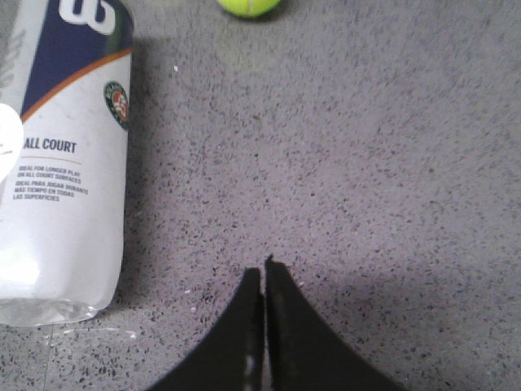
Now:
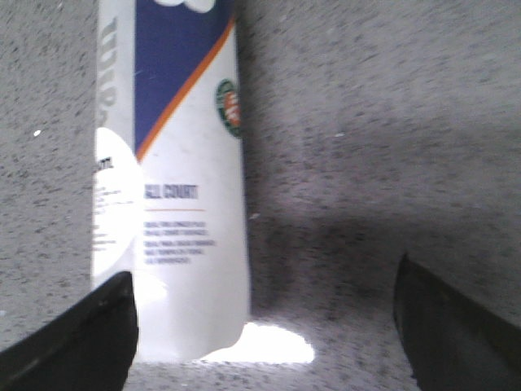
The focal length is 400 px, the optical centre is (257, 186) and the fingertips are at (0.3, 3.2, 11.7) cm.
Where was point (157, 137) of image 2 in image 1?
[44, 104]
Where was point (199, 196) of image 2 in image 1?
[77, 152]
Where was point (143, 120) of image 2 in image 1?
[34, 92]
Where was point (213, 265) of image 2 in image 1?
[83, 209]
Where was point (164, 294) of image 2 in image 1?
[27, 223]
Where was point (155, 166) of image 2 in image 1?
[39, 125]
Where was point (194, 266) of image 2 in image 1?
[62, 205]
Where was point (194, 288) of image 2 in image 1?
[61, 225]
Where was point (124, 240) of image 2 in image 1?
out of view
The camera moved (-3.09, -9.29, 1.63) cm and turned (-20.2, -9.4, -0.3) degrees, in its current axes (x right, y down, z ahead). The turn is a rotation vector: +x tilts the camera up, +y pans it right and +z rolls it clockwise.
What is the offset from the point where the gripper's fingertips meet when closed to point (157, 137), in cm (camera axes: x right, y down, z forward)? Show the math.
Same point in image 1: (44, 104)
Lens distortion: small
Corrected for the turn = (44, 104) rotated by (20.2, 9.4, 0.3) degrees = (100, -50)
Shift in y = -50 − 137 = -187 px
Pixels from centre = -50 − 186 = -236 px
Depth = (focal length × move down − pixels from centre × move ahead) / shift = (400 × (-9.29) − (-236) × 1.63) / (-187) = (-3716 − (-384.68)) / (-187) = -3331.32 / (-187) = 17.8 cm
Right of the camera = (x − centre x) × depth / focal length = (157 − 257) × 17.8 / 400 = -4.5 cm
Down from the camera = (y − centre y) × depth / focal length = (137 − 186) × 17.8 / 400 = -2.2 cm
From the fingertips = (right, down, depth) − fingertips = (-4.5, -2.2, 17.8) − (0.3, 3.2, 11.7) = (-4.8, -5.4, 6.1) cm
Between the fingers? no
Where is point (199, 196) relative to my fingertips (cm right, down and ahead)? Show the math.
Same point in image 1: (77, 152)
Lens distortion: small
Corrected for the turn = (77, 152) rotated by (20.2, 9.4, 0.3) degrees = (139, 5)
Shift in y = 5 − 196 = -191 px
Pixels from centre = 5 − 186 = -181 px
Depth = (focal length × move down − pixels from centre × move ahead) / shift = (400 × (-9.29) − (-181) × 1.63) / (-191) = (-3716 − (-295.03)) / (-191) = -3420.97 / (-191) = 17.9 cm
Right of the camera = (x − centre x) × depth / focal length = (199 − 257) × 17.9 / 400 = -2.6 cm
Down from the camera = (y − centre y) × depth / focal length = (196 − 186) × 17.9 / 400 = 0.4 cm
From the fingertips = (right, down, depth) − fingertips = (-2.6, 0.4, 17.9) − (0.3, 3.2, 11.7) = (-2.9, -2.8, 6.2) cm
Between the fingers? no
